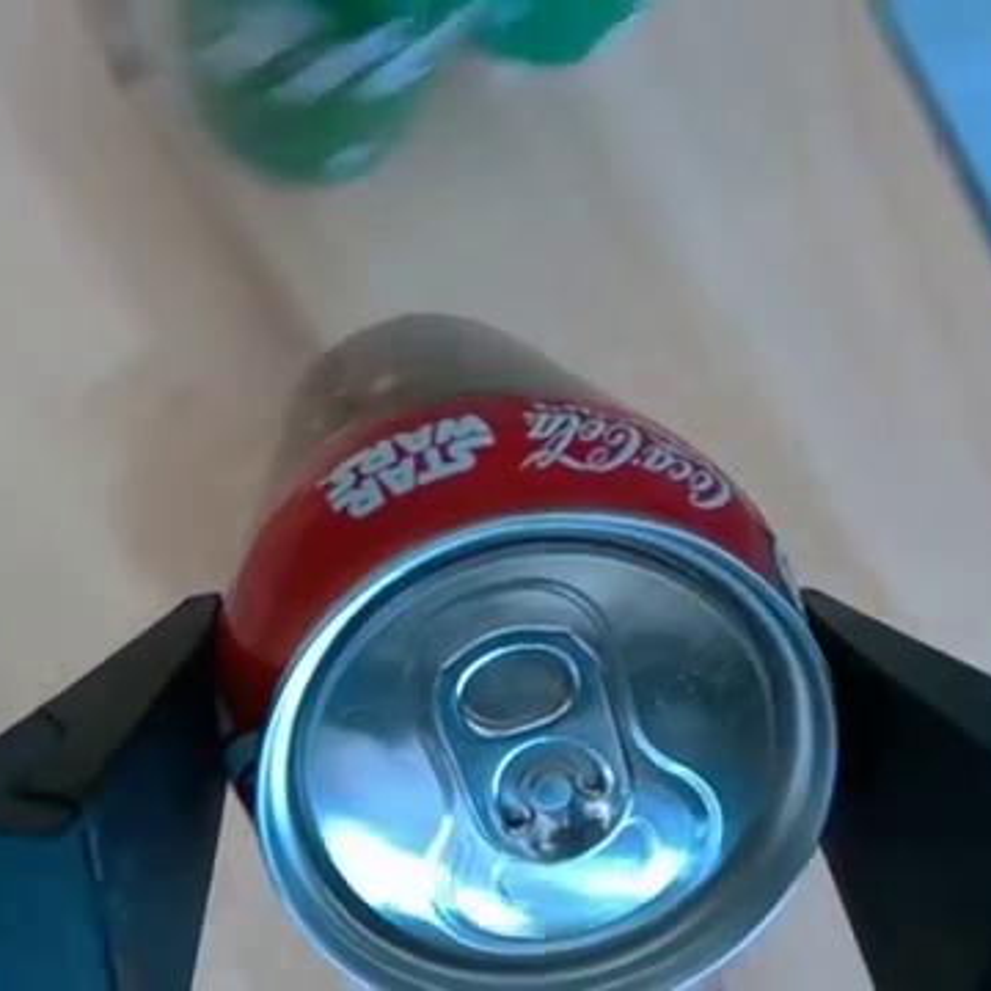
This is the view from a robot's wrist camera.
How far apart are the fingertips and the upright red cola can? 0.026 metres
